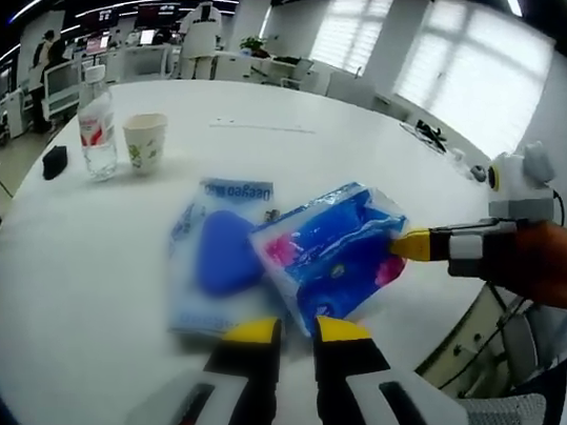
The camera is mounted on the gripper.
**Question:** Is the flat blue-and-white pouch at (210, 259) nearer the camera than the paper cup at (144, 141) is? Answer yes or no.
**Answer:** yes

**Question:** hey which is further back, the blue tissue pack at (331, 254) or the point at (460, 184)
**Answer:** point at (460, 184)

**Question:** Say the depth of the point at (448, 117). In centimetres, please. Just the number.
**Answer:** 184

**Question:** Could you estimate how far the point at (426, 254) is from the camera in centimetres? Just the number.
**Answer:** 17

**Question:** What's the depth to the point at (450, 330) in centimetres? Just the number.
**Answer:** 22

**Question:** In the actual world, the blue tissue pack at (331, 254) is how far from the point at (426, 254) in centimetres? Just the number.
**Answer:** 9

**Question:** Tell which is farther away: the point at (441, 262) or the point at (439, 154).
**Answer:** point at (439, 154)

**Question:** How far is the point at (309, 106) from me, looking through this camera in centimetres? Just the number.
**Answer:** 85

